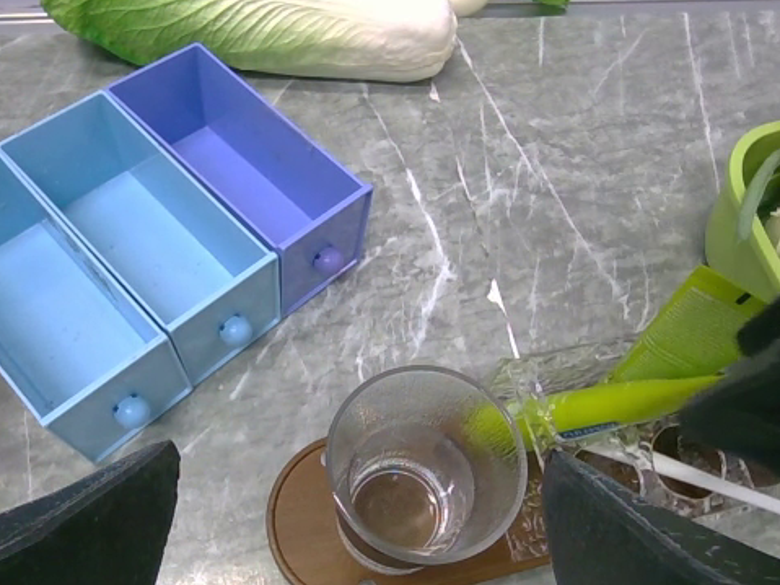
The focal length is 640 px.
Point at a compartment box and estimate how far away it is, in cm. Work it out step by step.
Location: (300, 202)
Edge pixels: (173, 54), (342, 270)
Span in the image = √((342 - 173)² + (270 - 54)²) = 274 px
Real span ≈ 18.4 cm
Distance from the camera = focal length · real span / span in the image = 640 · 18.4 / 274 = 43.0 cm
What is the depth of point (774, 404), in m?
0.19
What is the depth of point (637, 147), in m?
0.53
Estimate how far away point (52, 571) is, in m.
0.09
